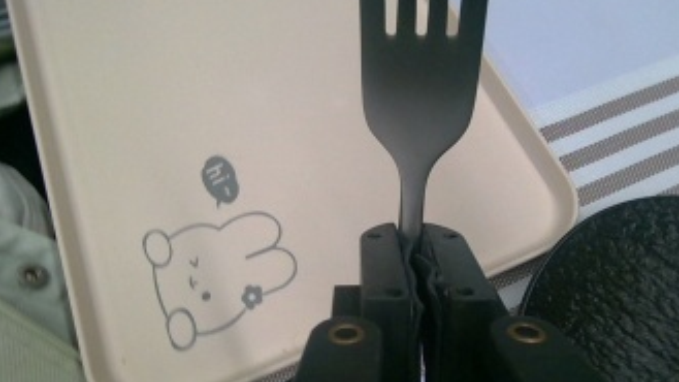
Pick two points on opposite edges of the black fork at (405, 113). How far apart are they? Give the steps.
Actual size ≈ 2.3 cm
Edge pixels: (366, 113), (471, 113)
Size in the image = 471 - 366 = 105 px
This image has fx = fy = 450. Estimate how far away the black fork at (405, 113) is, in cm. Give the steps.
Depth = focal length × actual size / size in the image = 450 × 2.3 / 105 = 9.9 cm
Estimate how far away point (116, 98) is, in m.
0.276
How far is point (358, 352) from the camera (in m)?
0.067
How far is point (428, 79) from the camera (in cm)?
9.6
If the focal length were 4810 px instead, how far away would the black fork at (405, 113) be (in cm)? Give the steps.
Depth = focal length × actual size / size in the image = 4810 × 2.3 / 105 = 105.4 cm
